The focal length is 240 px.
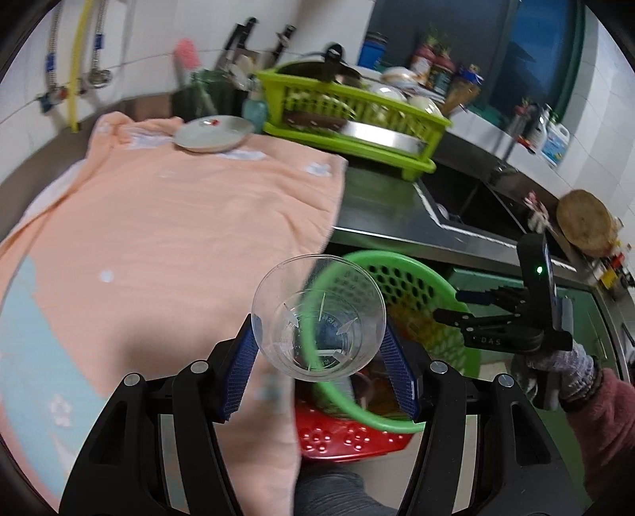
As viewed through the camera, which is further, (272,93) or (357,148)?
(357,148)

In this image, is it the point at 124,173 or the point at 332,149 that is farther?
the point at 332,149

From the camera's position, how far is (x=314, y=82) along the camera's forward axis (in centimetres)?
36.4

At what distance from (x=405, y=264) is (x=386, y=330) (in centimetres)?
30.0

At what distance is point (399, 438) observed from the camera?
392 mm

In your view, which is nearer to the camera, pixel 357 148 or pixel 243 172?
pixel 243 172

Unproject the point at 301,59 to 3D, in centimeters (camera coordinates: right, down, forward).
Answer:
(-3.7, -40.4, 38.2)

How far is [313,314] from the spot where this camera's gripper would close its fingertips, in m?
0.006

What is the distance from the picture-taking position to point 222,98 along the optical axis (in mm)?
517

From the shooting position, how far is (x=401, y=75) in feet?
1.589

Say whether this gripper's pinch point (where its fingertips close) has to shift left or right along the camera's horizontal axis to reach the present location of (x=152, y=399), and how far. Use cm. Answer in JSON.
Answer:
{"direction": "left", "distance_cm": 5.7}

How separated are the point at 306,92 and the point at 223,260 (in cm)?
35.1

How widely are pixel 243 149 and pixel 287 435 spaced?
501 millimetres

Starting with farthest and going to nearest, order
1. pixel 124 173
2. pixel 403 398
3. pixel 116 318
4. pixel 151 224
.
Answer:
pixel 124 173
pixel 151 224
pixel 116 318
pixel 403 398

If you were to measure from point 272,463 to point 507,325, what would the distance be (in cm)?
24.3

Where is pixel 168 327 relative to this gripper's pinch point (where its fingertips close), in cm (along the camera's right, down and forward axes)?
(-14.1, 3.2, 6.2)

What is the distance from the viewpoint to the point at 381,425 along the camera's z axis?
20.2cm

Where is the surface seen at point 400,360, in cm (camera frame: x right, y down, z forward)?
(3.1, 4.0, 8.5)

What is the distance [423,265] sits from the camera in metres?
0.381

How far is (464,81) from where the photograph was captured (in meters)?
0.579

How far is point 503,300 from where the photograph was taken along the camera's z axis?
0.240 meters

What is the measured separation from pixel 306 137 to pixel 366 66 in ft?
1.371

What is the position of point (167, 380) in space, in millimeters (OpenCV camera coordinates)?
(-55, 45, 68)

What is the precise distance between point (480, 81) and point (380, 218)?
74.2 cm

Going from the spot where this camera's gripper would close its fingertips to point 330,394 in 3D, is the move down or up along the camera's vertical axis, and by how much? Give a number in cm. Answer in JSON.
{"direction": "down", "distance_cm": 10.4}

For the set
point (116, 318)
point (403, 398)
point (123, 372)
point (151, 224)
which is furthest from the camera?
point (151, 224)

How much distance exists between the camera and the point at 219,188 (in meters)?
0.348
